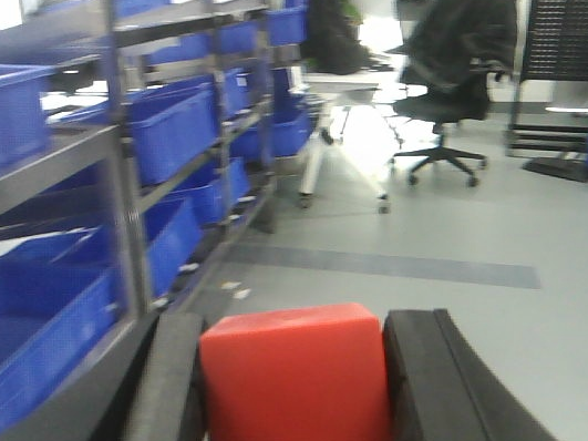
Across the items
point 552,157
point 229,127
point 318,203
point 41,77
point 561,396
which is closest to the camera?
point 41,77

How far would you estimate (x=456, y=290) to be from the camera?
224.7cm

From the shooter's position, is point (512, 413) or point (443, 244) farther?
point (443, 244)

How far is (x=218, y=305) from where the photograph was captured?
7.178ft

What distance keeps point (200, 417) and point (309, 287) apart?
2.21m

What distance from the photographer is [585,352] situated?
6.107ft

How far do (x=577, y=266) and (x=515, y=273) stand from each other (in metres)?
0.28

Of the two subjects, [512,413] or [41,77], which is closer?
[512,413]

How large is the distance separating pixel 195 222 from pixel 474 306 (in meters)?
1.13

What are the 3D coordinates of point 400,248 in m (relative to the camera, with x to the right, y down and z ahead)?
(0.507, 0.135, 2.605)

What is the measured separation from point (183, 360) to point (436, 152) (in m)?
3.58

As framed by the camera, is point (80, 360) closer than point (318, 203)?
Yes

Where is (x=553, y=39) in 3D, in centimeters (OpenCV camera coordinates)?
(179.2, -125.4, 377.7)

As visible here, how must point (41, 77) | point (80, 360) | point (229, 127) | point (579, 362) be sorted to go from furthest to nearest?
1. point (229, 127)
2. point (579, 362)
3. point (80, 360)
4. point (41, 77)

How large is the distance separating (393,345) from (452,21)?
11.919 ft

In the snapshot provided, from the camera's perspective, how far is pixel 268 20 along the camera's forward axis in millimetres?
2444

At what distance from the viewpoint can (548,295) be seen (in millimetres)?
2197

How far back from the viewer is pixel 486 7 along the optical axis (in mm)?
3266

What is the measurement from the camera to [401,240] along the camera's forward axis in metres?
2.68

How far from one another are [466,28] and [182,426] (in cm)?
361.5

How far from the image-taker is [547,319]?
2.04m

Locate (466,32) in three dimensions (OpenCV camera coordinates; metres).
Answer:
(1.050, -1.143, 3.316)

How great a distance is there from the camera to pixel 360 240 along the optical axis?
2.69m
